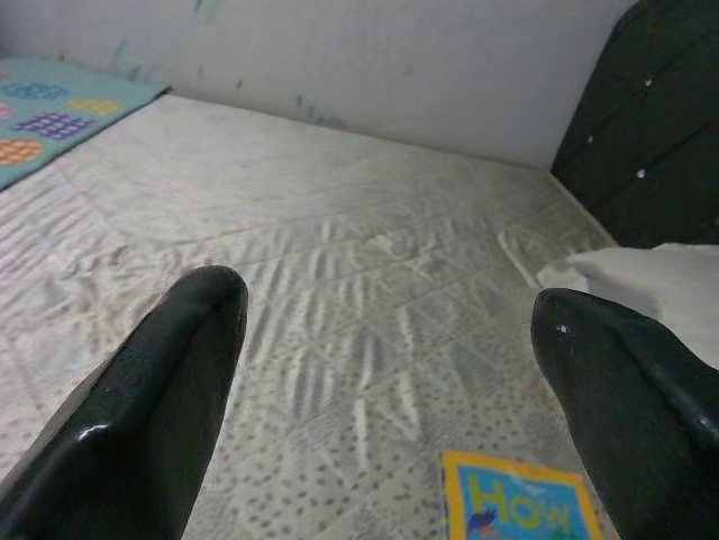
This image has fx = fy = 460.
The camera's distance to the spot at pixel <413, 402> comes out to 56.3 cm.
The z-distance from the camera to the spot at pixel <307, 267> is 75.9 cm.
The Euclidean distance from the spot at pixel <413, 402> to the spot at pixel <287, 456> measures 17.2 cm.
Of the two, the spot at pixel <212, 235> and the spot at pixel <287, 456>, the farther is the spot at pixel <212, 235>.
